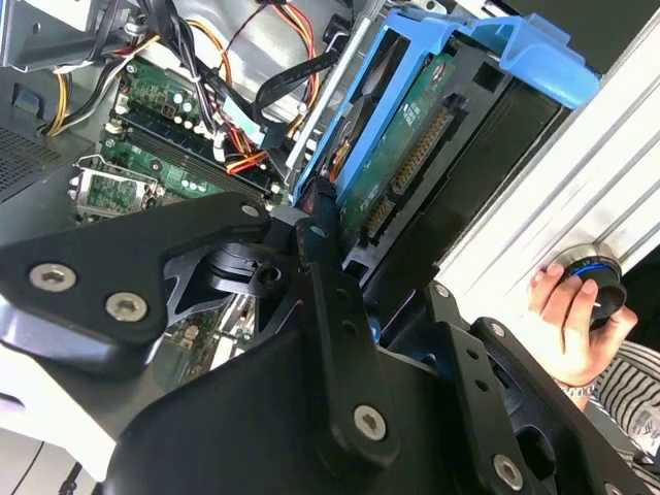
Question: What's the camera depth reading for the spot at pixel (32,57)? I need it in cm. Leave out the unit.
Answer: 22

Question: the spot at pixel (327,472) vs the spot at pixel (69,90), which is further away
Answer: spot at pixel (69,90)

Question: Of the spot at pixel (502,79) and the spot at pixel (266,161), which sits deeper in the scene?
Answer: spot at pixel (266,161)

Question: Give me the depth of the spot at pixel (326,465). I need it in cm. Leave out the unit.
Answer: 6

Question: how far away is the spot at pixel (276,265) from the camera in this shot
I need it in cm. Leave out the unit.
Answer: 11

Question: The spot at pixel (266,161) to the spot at pixel (32,57), how far? I need it in cm. Leave out the unit.
Answer: 18

